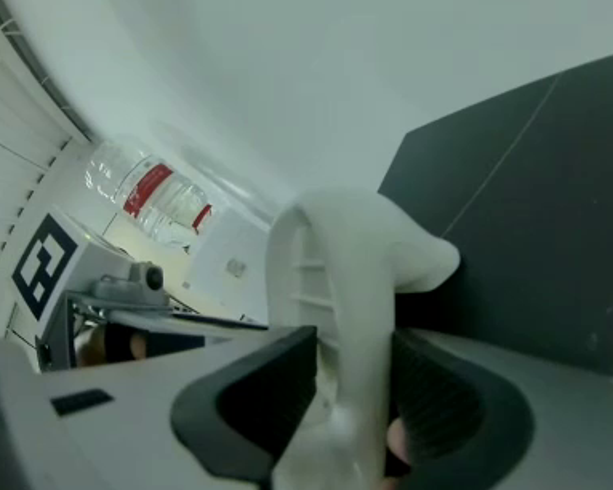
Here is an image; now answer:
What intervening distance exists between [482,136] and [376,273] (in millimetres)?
135

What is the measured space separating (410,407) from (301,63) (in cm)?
30.1

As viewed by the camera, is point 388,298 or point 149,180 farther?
point 149,180

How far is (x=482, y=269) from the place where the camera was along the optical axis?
101 mm

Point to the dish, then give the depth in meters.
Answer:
(343, 260), 0.105 meters

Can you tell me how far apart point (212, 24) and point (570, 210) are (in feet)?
1.264

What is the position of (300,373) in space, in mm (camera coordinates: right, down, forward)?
(-4, 55, 101)

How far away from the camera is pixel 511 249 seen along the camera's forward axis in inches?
3.61

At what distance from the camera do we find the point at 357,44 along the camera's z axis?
16.7 centimetres

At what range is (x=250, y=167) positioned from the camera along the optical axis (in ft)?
1.911

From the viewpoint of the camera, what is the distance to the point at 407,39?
139mm

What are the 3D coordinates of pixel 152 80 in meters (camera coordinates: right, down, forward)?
(-0.356, -0.339, 0.427)

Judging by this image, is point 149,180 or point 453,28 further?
point 149,180

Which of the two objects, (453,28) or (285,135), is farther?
(285,135)

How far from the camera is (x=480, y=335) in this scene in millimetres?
89

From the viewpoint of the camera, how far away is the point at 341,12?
0.145m

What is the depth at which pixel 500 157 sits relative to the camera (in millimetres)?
115

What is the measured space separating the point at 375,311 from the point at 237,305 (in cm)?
79.4
